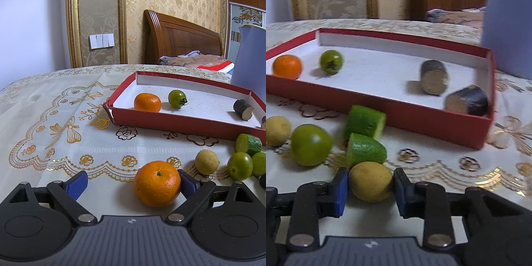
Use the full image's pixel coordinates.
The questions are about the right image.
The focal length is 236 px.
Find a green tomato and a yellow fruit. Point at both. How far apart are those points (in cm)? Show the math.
Green tomato: at (331, 61), depth ≈ 31.1 cm
Yellow fruit: at (276, 130), depth ≈ 20.1 cm
Offset across the image ≈ 9.3 cm
Depth offset = 31.1 - 20.1 = 11.0 cm
Distance = sqrt(offset across the image^2 + depth offset^2) = sqrt(9.3^2 + 11.0^2) = 14.4 cm
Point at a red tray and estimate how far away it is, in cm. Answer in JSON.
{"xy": [427, 123], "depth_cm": 20.3}
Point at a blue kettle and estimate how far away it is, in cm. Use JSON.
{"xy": [525, 7], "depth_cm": 27.3}
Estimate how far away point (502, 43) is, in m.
0.33
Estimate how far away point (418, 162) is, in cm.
19.0
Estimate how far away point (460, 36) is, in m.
0.49
